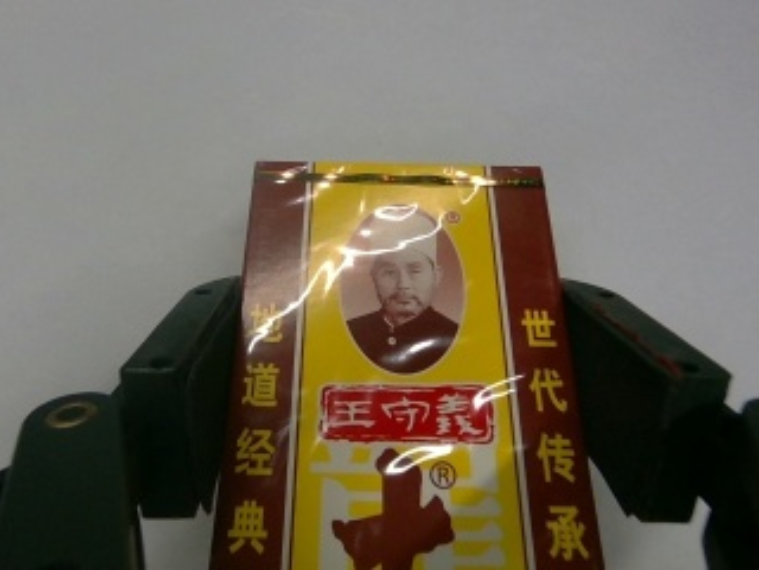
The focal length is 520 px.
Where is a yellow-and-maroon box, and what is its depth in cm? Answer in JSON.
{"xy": [406, 457], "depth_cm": 7.2}
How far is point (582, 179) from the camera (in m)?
0.132
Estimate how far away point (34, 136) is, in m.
0.140
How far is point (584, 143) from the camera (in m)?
0.137
